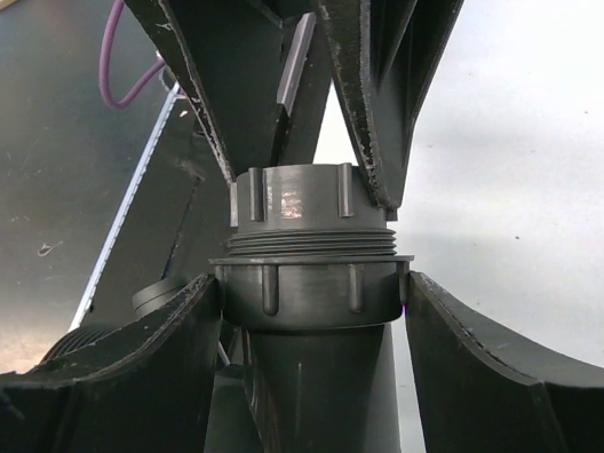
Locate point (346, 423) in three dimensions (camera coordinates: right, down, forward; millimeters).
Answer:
(13, 57, 128)

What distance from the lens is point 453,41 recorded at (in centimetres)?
41.8

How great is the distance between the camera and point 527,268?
0.993ft

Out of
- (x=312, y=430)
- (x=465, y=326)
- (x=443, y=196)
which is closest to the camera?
(x=465, y=326)

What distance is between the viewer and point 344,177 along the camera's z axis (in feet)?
0.439

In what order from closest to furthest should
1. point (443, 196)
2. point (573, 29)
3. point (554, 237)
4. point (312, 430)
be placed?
1. point (312, 430)
2. point (554, 237)
3. point (443, 196)
4. point (573, 29)

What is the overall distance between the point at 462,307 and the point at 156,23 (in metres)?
0.126

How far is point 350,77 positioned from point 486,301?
23.0cm

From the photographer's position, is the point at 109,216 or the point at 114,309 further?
the point at 109,216

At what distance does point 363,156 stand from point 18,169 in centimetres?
46.6

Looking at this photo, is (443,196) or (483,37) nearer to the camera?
(443,196)

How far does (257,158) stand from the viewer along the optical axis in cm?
17.1

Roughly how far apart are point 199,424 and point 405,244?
0.805 ft

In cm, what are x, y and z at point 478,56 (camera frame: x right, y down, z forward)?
(16.2, -15.5, 40.2)

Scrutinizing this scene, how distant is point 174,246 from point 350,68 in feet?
0.954

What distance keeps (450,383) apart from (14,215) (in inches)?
18.45

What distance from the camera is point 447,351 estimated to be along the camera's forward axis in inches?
3.92

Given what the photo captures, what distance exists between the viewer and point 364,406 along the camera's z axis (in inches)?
5.14

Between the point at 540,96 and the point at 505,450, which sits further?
the point at 540,96

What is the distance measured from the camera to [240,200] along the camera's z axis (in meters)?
0.143

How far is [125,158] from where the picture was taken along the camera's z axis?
0.443m

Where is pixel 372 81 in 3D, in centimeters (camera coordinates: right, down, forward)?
(2.0, -4.1, 12.6)

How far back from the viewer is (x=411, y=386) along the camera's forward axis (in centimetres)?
28.5
